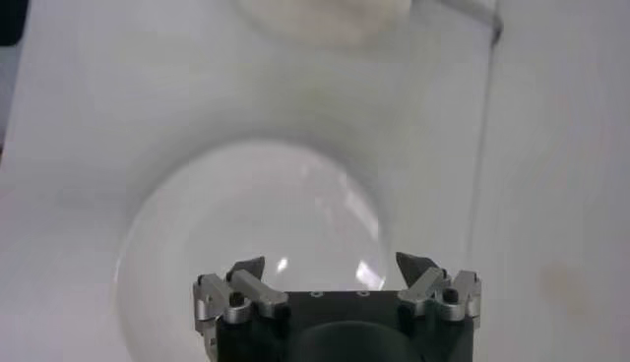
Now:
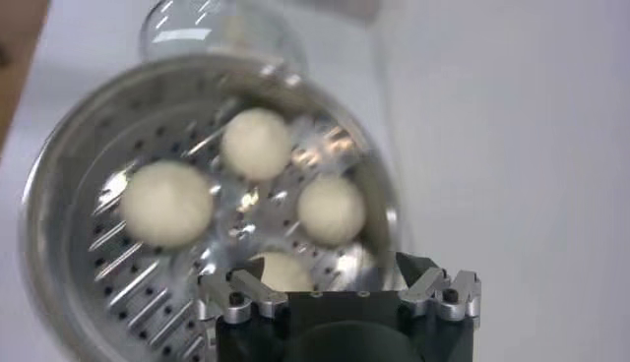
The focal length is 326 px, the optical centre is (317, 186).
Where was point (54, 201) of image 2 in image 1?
out of view
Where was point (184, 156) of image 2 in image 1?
out of view
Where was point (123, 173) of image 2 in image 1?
out of view
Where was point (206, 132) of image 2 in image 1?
out of view
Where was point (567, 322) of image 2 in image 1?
out of view
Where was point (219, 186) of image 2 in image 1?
out of view
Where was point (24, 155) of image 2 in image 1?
out of view
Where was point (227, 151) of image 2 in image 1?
out of view
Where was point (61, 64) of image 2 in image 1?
out of view
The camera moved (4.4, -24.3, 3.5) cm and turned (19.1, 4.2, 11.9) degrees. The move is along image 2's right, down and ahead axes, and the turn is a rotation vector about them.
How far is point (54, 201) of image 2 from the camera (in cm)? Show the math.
Same point in image 1: out of view, so can't triangulate
Estimated depth: about 24.0 cm
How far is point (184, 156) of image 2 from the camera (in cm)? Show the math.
Same point in image 1: out of view, so can't triangulate
Estimated depth: about 33.3 cm
